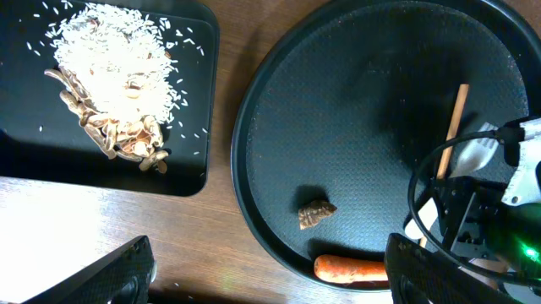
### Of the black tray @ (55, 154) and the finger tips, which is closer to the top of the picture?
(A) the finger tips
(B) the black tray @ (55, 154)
(B) the black tray @ (55, 154)

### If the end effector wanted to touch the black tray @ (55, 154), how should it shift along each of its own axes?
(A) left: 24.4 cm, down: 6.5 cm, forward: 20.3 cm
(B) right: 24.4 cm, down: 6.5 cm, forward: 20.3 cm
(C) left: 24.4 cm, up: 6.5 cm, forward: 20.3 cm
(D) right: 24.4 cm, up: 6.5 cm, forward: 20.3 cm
(A) left: 24.4 cm, down: 6.5 cm, forward: 20.3 cm

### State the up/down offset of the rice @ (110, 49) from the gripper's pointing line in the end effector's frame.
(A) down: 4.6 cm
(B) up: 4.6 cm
(B) up: 4.6 cm

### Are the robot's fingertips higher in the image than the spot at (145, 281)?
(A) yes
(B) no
(A) yes

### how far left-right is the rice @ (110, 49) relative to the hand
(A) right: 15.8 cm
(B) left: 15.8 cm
(B) left: 15.8 cm

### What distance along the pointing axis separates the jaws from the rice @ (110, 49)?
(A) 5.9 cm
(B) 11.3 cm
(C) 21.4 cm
(C) 21.4 cm

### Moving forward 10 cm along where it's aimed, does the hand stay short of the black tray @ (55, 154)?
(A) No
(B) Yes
(B) Yes

